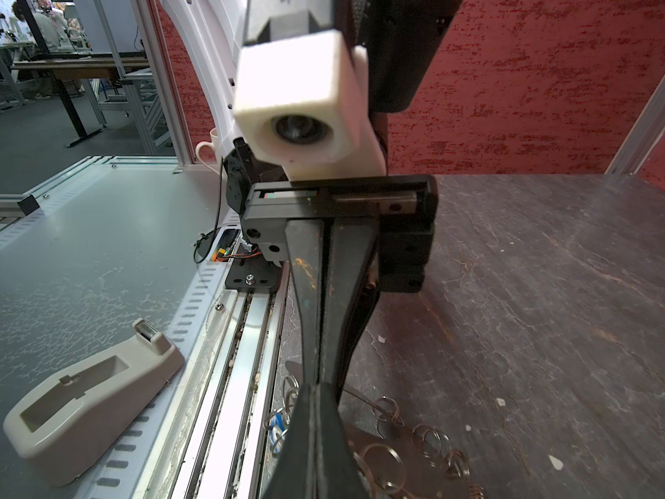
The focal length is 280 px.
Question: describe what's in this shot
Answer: A robot gripper with closed dark fingers is over a marbled dark tabletop with metal rings on it, beside a metal rail and a pale off-white dispenser.

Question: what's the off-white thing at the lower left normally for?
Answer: Holding and cutting sticky tape

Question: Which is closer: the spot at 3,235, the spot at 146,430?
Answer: The spot at 146,430.

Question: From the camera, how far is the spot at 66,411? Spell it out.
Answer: Eight inches.

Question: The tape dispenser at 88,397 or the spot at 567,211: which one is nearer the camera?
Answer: The tape dispenser at 88,397.

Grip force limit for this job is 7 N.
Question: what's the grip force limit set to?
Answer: The grip force limit is 7 N.

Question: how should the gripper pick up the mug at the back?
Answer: Gently, by the handle or rim

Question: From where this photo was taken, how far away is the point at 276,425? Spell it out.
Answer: Ten inches.

